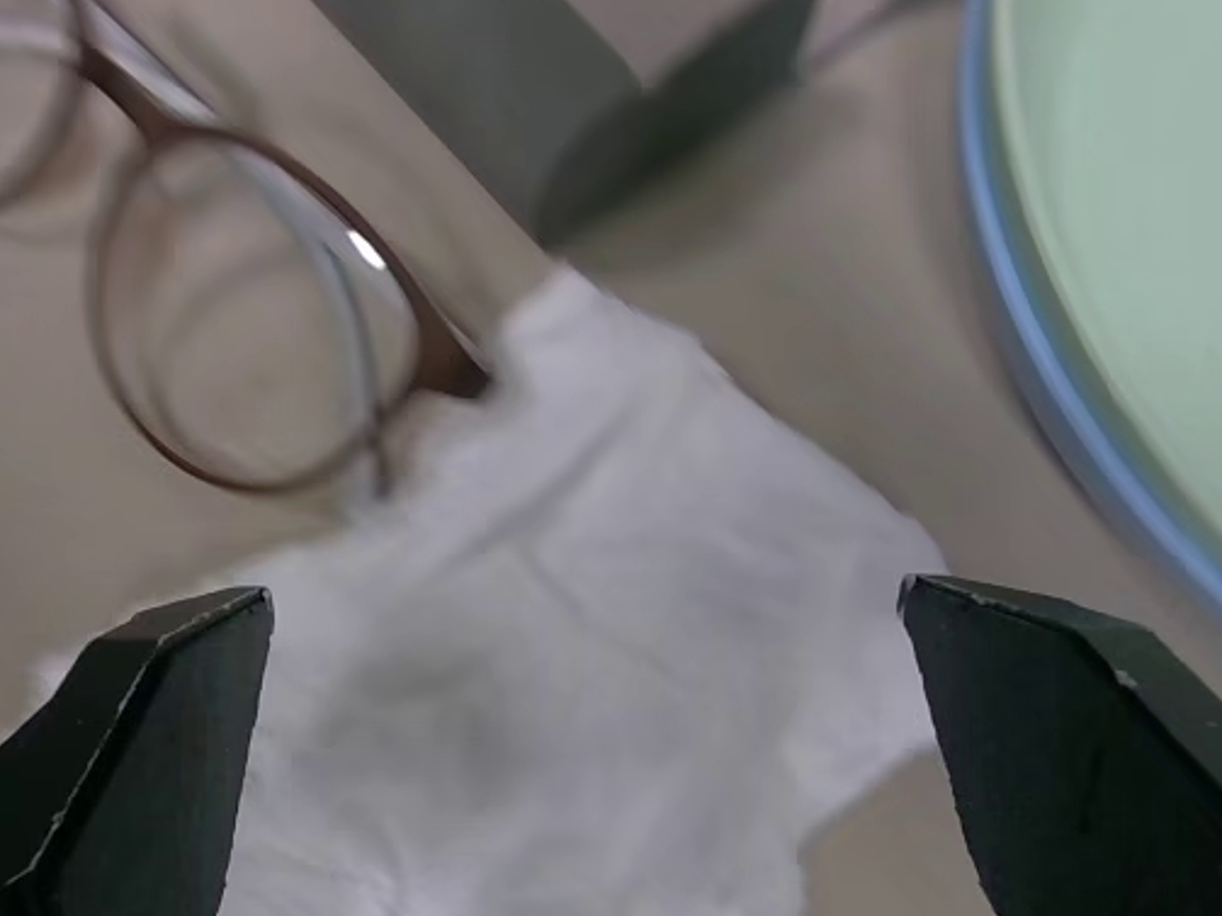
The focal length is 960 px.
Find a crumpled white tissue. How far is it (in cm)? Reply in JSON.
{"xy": [511, 734], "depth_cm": 13.0}
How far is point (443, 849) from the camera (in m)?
0.13
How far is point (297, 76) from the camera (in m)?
0.16
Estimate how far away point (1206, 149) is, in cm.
14.6
